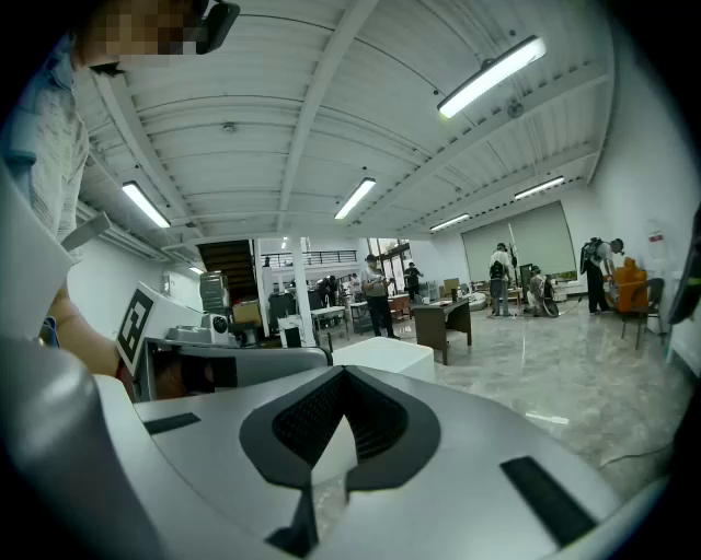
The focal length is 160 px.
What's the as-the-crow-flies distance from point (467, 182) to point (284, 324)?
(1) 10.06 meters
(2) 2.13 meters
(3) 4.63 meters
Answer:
3
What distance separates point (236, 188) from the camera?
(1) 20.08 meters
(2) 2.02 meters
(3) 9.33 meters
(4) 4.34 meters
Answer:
2
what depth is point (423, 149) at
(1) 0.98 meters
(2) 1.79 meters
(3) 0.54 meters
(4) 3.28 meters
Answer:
2
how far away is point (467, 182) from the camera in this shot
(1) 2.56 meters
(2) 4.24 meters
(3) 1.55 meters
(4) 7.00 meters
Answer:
1
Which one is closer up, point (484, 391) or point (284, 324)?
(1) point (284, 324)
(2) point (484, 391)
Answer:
2
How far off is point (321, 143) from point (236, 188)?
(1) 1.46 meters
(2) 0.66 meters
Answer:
1
